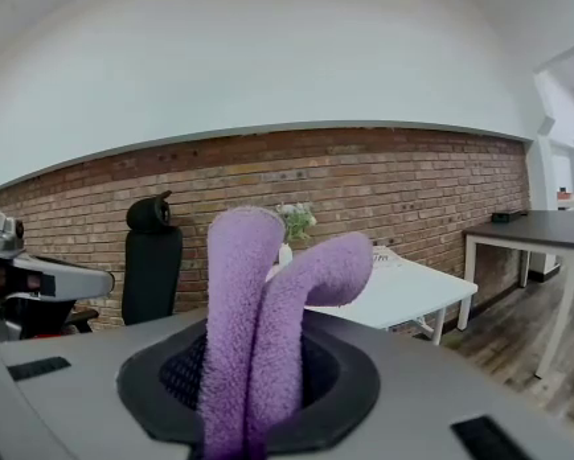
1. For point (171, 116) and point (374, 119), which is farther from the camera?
Point (374, 119), by depth.
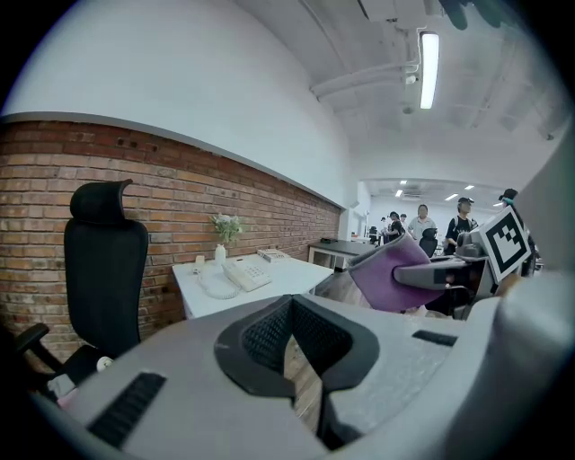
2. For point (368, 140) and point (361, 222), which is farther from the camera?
Point (361, 222), by depth.
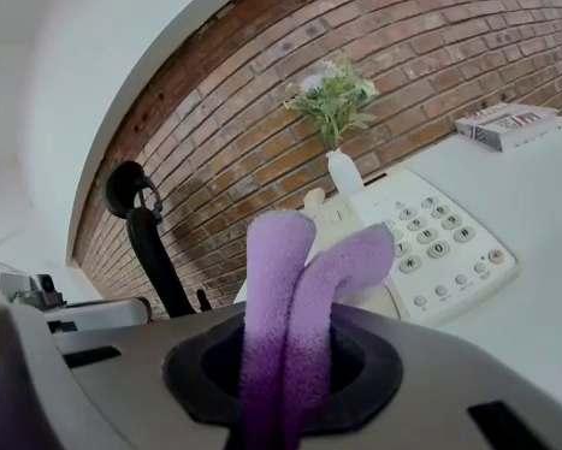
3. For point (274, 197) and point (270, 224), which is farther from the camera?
Point (274, 197), by depth.
